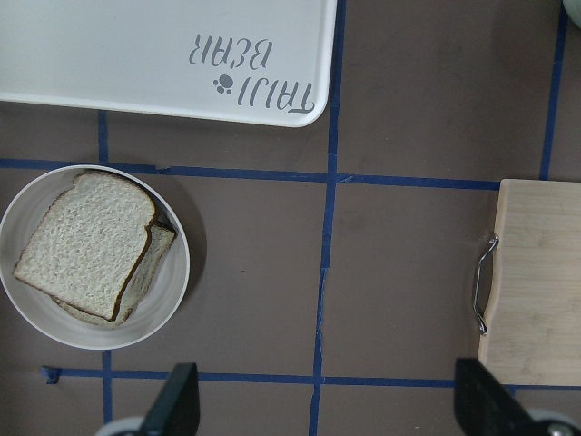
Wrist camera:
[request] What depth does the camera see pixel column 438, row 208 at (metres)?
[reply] 0.469
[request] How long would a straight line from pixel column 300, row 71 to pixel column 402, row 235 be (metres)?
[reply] 0.210
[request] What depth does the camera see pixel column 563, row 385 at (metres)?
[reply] 0.495
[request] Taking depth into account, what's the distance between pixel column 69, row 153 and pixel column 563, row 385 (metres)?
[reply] 0.619
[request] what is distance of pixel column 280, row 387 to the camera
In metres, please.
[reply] 0.497
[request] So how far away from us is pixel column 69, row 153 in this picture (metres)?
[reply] 0.448
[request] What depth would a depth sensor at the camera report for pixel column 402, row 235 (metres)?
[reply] 0.473
